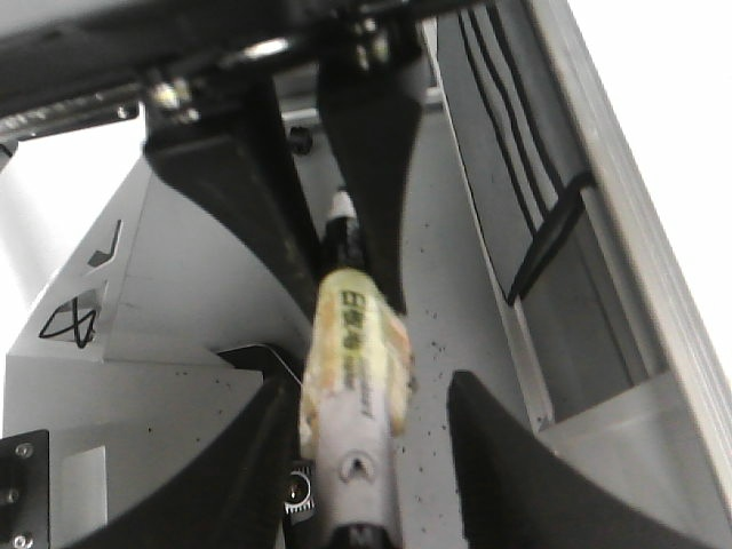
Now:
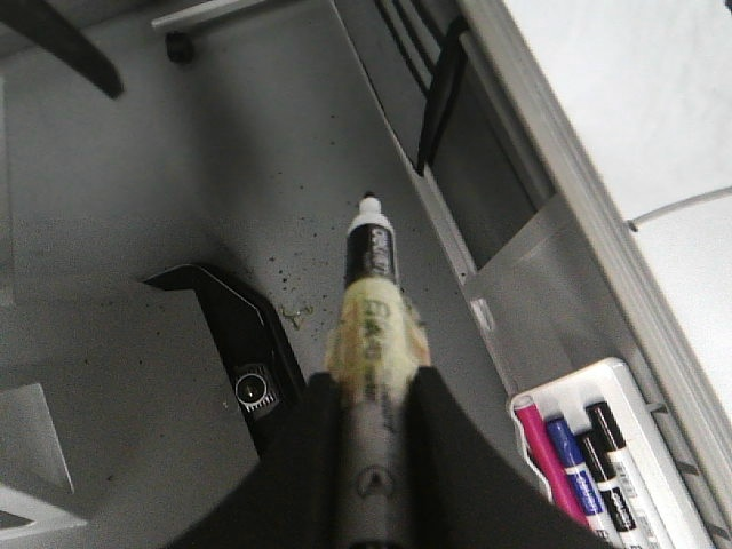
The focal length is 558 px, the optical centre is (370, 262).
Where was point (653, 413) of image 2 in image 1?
out of view
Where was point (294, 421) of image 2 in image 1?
on the gripper
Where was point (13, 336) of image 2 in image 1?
[92, 394]
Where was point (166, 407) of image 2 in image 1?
hidden
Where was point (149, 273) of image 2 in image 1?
[224, 346]
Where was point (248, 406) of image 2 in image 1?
[288, 507]
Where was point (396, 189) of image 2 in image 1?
[480, 312]
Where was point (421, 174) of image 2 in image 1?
[510, 305]
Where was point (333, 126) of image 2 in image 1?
[426, 236]
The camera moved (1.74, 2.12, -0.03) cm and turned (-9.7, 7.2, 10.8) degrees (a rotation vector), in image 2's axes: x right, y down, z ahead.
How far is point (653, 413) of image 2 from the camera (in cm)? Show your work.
Match in image 1: out of view, so can't triangulate
Depth by eye ≈ 37.3 cm
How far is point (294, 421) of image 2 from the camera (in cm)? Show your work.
Match in image 1: it moves with the camera, so can't triangulate
Depth by eye ≈ 9.2 cm
